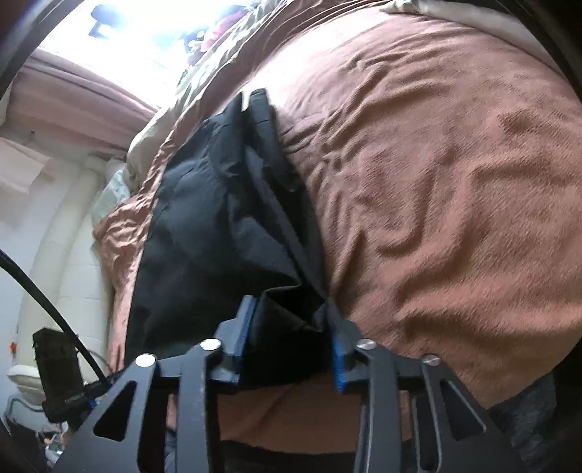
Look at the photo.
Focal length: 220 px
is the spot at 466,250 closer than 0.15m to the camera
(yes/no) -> Yes
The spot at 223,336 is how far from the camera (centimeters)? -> About 8.8cm
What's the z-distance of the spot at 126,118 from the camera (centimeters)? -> About 119.5cm
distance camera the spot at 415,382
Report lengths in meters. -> About 0.060m
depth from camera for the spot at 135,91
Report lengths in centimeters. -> About 109.4cm
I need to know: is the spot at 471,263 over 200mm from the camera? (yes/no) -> No
